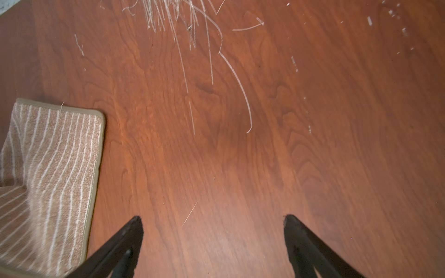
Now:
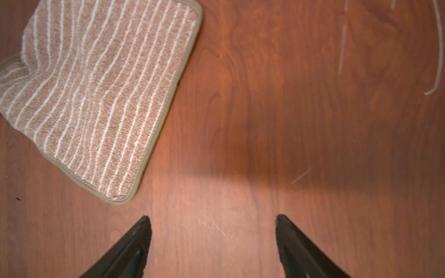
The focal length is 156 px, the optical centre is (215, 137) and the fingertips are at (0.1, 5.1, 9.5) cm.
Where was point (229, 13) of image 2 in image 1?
[122, 113]
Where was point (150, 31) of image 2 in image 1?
[75, 138]
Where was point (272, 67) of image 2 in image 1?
[154, 141]
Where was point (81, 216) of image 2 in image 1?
out of view
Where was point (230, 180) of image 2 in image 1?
[145, 232]
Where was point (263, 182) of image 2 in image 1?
[166, 227]
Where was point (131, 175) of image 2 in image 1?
[78, 248]
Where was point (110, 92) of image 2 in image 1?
[46, 191]
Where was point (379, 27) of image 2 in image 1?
[209, 97]
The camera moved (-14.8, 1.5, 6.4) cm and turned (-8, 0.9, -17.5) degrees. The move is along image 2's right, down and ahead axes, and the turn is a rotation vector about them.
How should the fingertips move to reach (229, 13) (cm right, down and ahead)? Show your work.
Same point in image 1: (122, 113)
Lens distortion: small
Without the rotation = (122, 113) rotated by (8, -0.9, 17.5) degrees = (130, 61)
Parallax in x = 130 − 229 = -99 px
Pixels from centre = 130 − 215 = -85 px
Depth = (focal length × move right − pixels from centre × move ahead) / parallax = (156 × (-14.8) − (-85) × 6.4) / (-99) = (-2308.8 − (-544)) / (-99) = -1764.8 / (-99) = 17.8 cm
Right of the camera ≈ 1.6 cm
Down from the camera ≈ -13.1 cm
Offset = (right, down, depth) − fingertips = (1.6, -13.1, 17.8) − (0.1, 5.1, 9.5) = (1.5, -18.2, 8.3) cm
Would closing now pinch that exact spot? no
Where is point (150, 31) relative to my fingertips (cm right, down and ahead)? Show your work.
Same point in image 1: (75, 138)
Lens distortion: small
Without the rotation = (75, 138) rotated by (8, -0.9, 17.5) degrees = (76, 72)
Parallax in x = 76 − 150 = -74 px
Pixels from centre = 76 − 215 = -139 px
Depth = (focal length × move right − pixels from centre × move ahead) / parallax = (156 × (-14.8) − (-139) × 6.4) / (-74) = (-2308.8 − (-889.6)) / (-74) = -1419.2 / (-74) = 19.2 cm
Right of the camera ≈ -8.1 cm
Down from the camera ≈ -12.1 cm
Offset = (right, down, depth) − fingertips = (-8.1, -12.1, 19.2) − (0.1, 5.1, 9.5) = (-8.2, -17.2, 9.7) cm
Would closing now pinch that exact spot? no
